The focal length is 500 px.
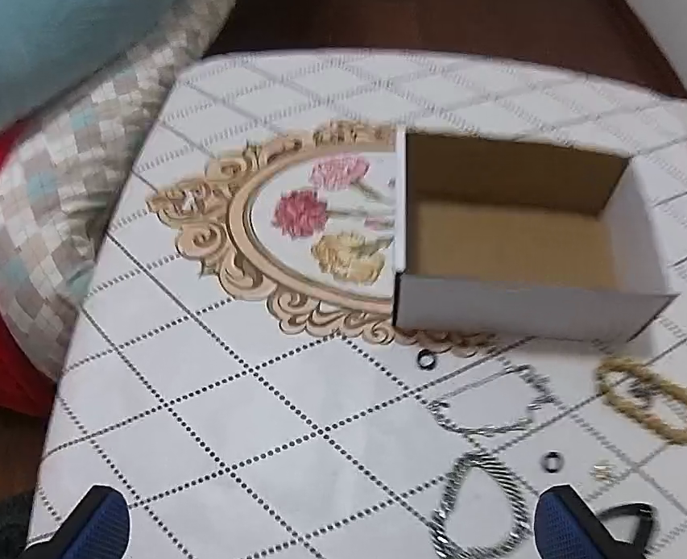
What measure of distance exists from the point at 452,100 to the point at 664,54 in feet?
3.969

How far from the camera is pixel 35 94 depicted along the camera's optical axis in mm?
407

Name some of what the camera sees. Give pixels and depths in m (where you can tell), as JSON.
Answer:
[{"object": "thin silver chain", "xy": [495, 402]}, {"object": "wooden bead bracelet", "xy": [650, 398]}, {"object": "blue blanket", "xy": [4, 6], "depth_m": 0.360}, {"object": "white patterned table", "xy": [262, 427], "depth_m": 0.299}, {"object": "thick silver chain", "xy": [479, 515]}]

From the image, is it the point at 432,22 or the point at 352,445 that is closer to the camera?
the point at 352,445

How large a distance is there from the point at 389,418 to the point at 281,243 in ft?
0.506

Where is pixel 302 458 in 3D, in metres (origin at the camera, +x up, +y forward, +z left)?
(-0.109, 0.288, 0.025)

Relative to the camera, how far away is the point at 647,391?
296mm

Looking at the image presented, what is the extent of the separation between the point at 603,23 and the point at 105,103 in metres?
1.594

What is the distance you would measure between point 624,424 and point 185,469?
0.294 metres

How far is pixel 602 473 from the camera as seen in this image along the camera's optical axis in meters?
0.271

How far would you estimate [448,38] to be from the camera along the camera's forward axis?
1.266 meters

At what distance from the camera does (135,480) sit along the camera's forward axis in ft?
0.927

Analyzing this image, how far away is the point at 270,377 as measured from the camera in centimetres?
31.7

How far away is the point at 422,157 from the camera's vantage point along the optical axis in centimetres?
34.9

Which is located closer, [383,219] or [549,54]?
[383,219]

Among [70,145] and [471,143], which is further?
[70,145]

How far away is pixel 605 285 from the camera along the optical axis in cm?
33.8

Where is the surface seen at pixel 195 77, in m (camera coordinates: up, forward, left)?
(0.226, 0.496, 0.159)
